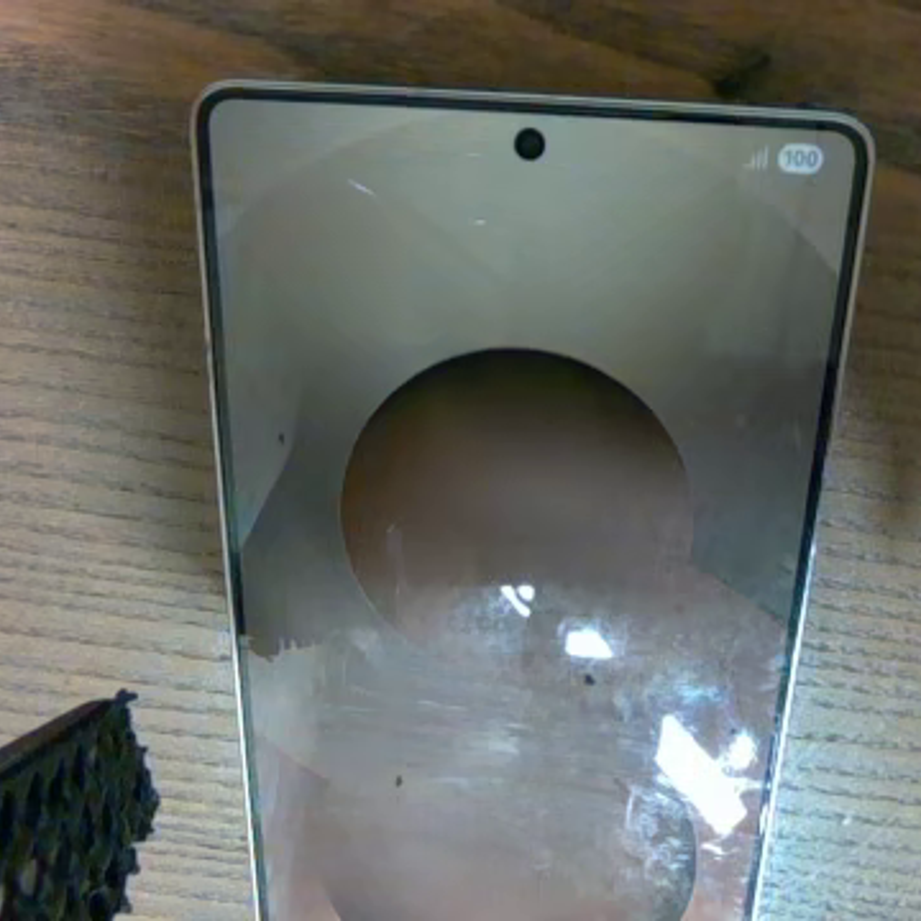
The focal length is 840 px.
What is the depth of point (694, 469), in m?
0.105
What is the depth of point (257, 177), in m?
0.095
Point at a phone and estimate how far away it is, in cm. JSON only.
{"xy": [528, 280], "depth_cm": 9.8}
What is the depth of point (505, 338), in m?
0.100
